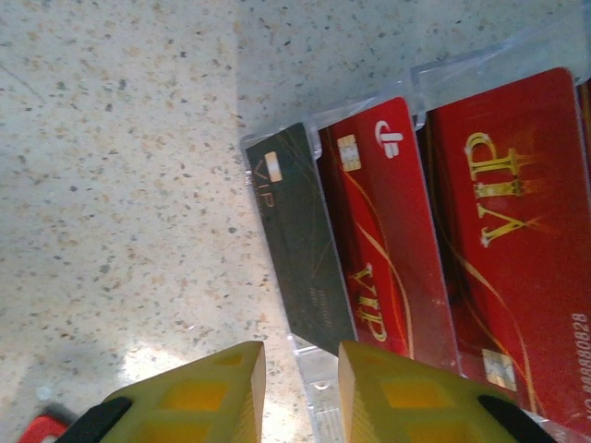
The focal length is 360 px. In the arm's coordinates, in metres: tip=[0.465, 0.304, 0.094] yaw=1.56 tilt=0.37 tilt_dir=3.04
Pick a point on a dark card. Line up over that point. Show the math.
Dark card: pixel (300, 268)
Going straight down, the gripper lands at: (297, 298)
Error right in the image: about 0.001 m
Error up in the image: about 0.013 m
Image right, in the arm's axes = (cos(yaw), sin(yaw)) = (cos(1.56), sin(1.56)) = (0.011, 1.000)
Image up, in the arm's axes = (-sin(yaw), cos(yaw)) = (-1.000, 0.011)
Move = error right * image right + error up * image up = 0.001 * (0.011, 1.000) + 0.013 * (-1.000, 0.011) = (-0.013, 0.001) m
Goal = tip + move = (0.465, 0.304) + (-0.013, 0.001) = (0.452, 0.305) m
Length of the move = sqrt((-0.013)^2 + 0.001^2) = 0.013 m
Already lined up (within 0.02 m)? 0.013 < 0.02, so yes
